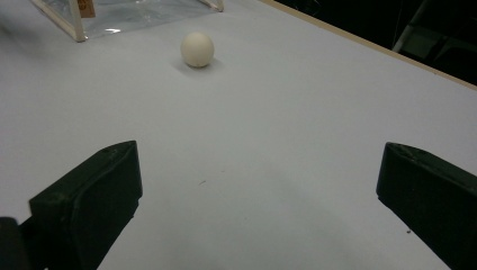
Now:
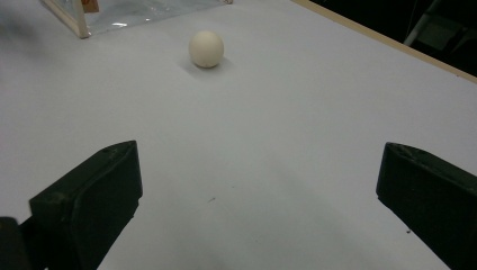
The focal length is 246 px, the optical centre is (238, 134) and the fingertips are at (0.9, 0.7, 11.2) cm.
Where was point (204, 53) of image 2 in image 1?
[195, 53]
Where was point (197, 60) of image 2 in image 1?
[189, 60]
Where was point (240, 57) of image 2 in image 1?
[230, 59]
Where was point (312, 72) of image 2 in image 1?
[301, 73]
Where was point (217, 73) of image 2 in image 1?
[209, 73]
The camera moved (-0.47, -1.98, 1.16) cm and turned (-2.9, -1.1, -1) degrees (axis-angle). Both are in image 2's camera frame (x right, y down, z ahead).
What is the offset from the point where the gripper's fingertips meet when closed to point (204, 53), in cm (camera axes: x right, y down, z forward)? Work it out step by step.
Match in image 1: (195, 53)
Lens distortion: small
Corrected for the turn = (195, 53) rotated by (2.9, 1.1, 1) degrees = (201, 39)
Disparity in y = 39 - 53 = -14 px
Pixels from centre = 39 - 134 = -95 px
Depth = (focal length * move down - pixels from centre * move ahead) / disparity = (246 * (-1.98) - (-95) * 1.16) / (-14) = (-487.08 - (-110.2)) / (-14) = -376.88 / (-14) = 26.9 cm
Right of the camera = (x - centre x) * depth / focal length = (204 - 238) * 26.9 / 246 = -3.7 cm
Down from the camera = (y - centre y) * depth / focal length = (53 - 134) * 26.9 / 246 = -8.9 cm
Offset = (right, down, depth) - fingertips = (-3.7, -8.9, 26.9) - (0.9, 0.7, 11.2) = (-4.6, -9.6, 15.7) cm
Between the fingers? no
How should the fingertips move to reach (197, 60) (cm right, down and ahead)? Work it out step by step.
Match in image 1: (189, 60)
Lens distortion: small
Corrected for the turn = (189, 60) rotated by (2.9, 1.1, 1) degrees = (195, 46)
Disparity in y = 46 - 60 = -14 px
Pixels from centre = 46 - 134 = -88 px
Depth = (focal length * move down - pixels from centre * move ahead) / disparity = (246 * (-1.98) - (-88) * 1.16) / (-14) = (-487.08 - (-102.08)) / (-14) = -385 / (-14) = 27.5 cm
Right of the camera = (x - centre x) * depth / focal length = (197 - 238) * 27.5 / 246 = -4.6 cm
Down from the camera = (y - centre y) * depth / focal length = (60 - 134) * 27.5 / 246 = -8.3 cm
Offset = (right, down, depth) - fingertips = (-4.6, -8.3, 27.5) - (0.9, 0.7, 11.2) = (-5.5, -9.0, 16.3) cm
Between the fingers? no
